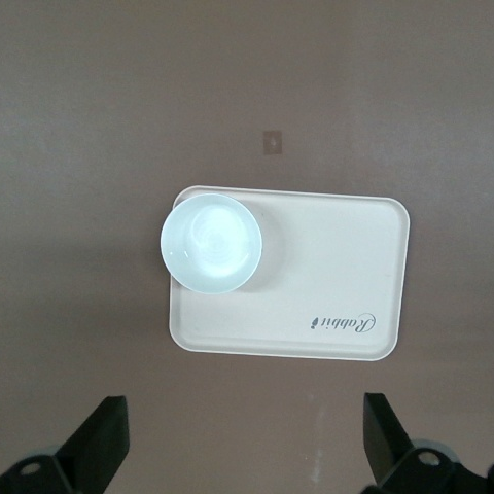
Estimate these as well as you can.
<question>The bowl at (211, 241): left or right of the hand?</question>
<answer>Left</answer>
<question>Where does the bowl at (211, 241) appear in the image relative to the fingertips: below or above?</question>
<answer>Above</answer>
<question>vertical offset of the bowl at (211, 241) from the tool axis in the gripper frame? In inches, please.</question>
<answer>Up 1.8 inches</answer>
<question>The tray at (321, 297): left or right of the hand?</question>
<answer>Right</answer>
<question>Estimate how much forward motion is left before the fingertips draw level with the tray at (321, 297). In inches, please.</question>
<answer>14.5 inches</answer>
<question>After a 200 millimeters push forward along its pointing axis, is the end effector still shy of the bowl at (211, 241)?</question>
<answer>Yes</answer>
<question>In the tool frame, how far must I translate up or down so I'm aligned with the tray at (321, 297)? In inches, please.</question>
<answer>Down 1.3 inches</answer>
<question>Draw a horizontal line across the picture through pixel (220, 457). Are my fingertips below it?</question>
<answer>No</answer>
